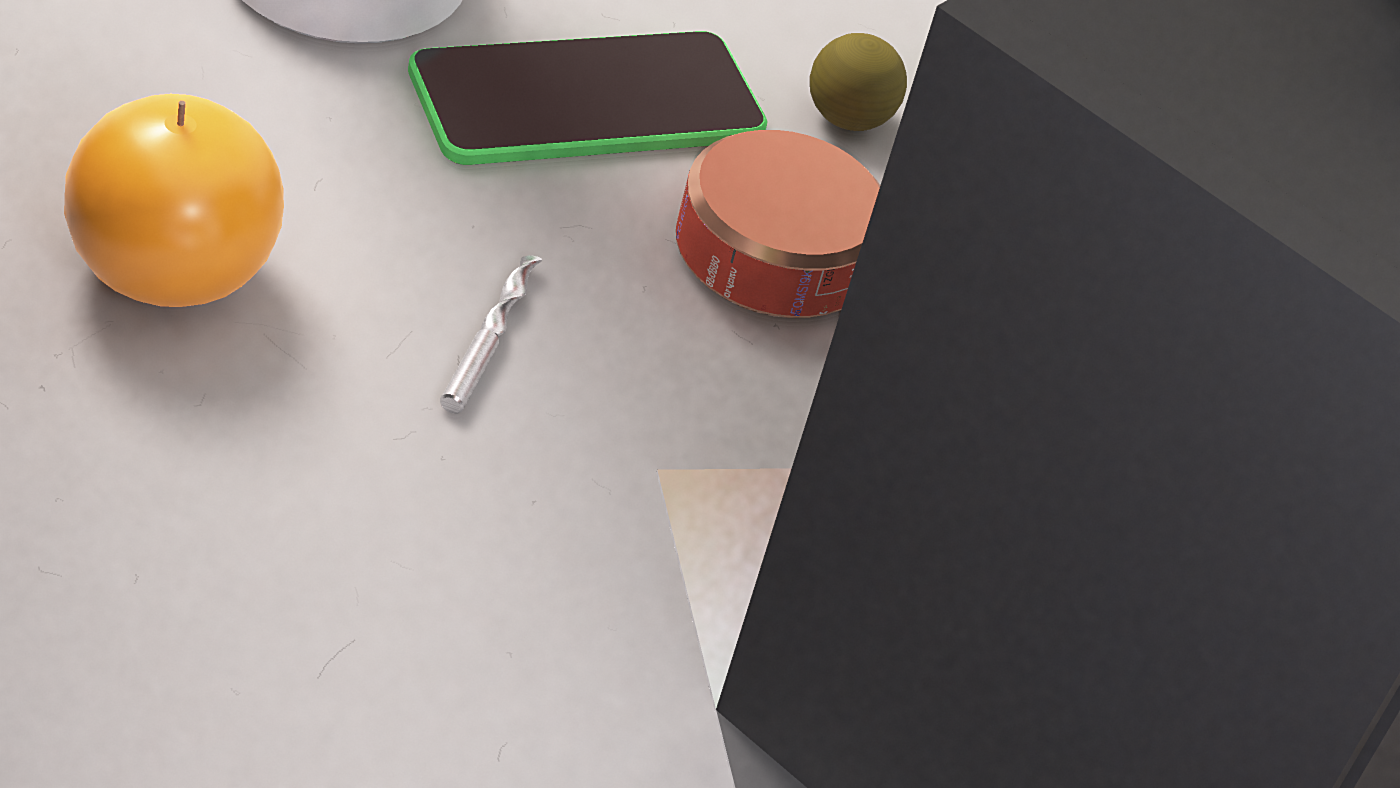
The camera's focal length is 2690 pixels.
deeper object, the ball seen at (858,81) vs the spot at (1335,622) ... ball seen at (858,81)
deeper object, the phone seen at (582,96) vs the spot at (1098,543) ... phone seen at (582,96)
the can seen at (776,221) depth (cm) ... 108
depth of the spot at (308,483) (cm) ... 98
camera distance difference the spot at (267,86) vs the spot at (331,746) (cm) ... 24
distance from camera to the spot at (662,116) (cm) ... 116
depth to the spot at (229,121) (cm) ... 100
